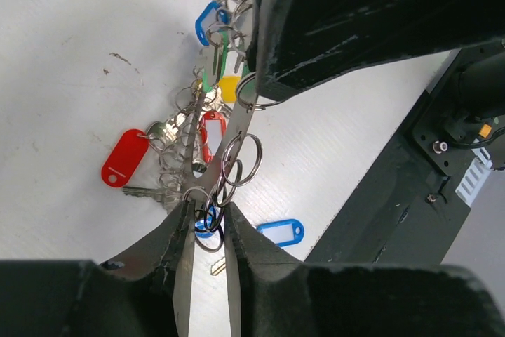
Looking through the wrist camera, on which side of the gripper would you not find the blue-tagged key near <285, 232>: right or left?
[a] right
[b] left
b
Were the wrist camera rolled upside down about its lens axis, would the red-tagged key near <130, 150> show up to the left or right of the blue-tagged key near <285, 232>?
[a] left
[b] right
b
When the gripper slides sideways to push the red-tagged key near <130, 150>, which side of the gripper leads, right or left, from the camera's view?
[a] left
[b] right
a
